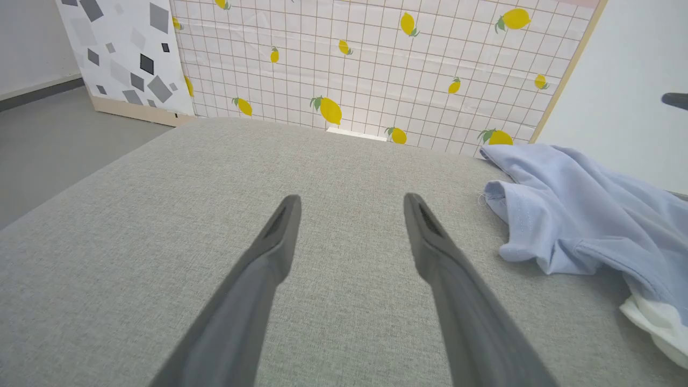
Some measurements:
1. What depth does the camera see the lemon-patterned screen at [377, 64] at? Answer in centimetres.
82.7 cm
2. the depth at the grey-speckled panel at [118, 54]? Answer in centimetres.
99.7 cm
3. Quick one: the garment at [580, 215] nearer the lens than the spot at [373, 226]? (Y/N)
N
